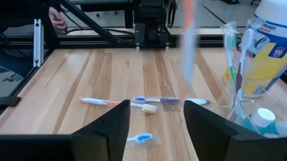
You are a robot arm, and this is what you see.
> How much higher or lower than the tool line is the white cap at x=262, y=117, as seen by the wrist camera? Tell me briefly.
About 6.9 centimetres down.
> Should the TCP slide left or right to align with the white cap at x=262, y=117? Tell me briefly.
Right, I think.
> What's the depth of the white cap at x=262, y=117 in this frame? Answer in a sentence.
The camera is 21.2 centimetres from the white cap at x=262, y=117.
